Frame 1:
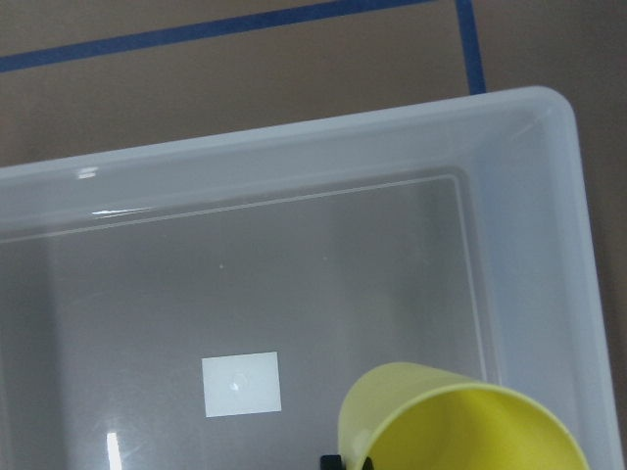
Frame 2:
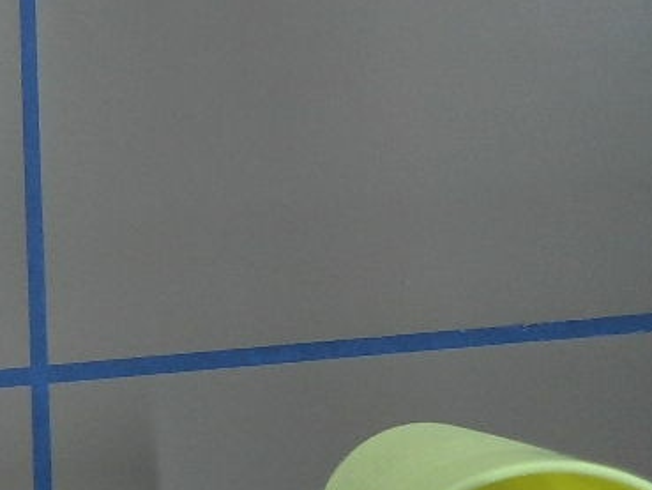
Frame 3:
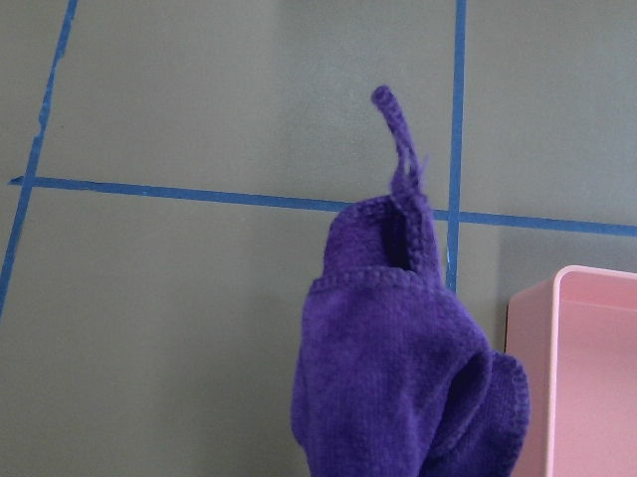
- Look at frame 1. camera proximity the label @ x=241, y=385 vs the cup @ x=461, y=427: The cup
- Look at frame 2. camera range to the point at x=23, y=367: 44.8 cm
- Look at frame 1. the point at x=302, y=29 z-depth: 27.1 cm
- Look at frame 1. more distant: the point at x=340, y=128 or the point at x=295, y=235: The point at x=295, y=235
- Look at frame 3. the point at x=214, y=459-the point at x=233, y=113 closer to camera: The point at x=214, y=459
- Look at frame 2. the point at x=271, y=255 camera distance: 46.0 cm
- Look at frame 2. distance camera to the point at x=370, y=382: 45.1 cm
